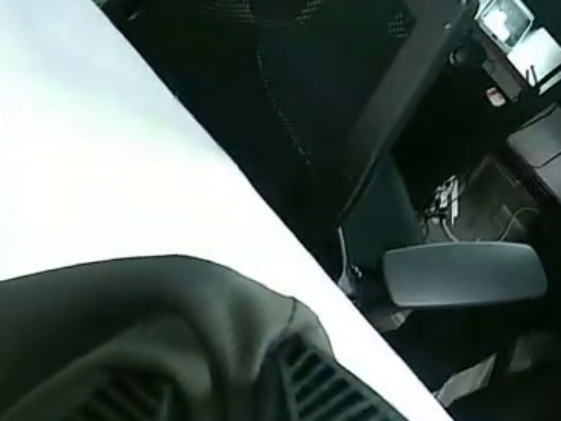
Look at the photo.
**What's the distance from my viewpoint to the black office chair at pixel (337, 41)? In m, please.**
0.550 m

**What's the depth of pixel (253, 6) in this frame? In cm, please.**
65.4 cm

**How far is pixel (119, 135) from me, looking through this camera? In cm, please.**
50.0 cm

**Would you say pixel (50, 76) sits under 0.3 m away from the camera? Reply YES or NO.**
NO

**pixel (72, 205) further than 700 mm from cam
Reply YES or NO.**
NO

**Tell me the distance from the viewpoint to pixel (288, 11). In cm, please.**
60.9 cm

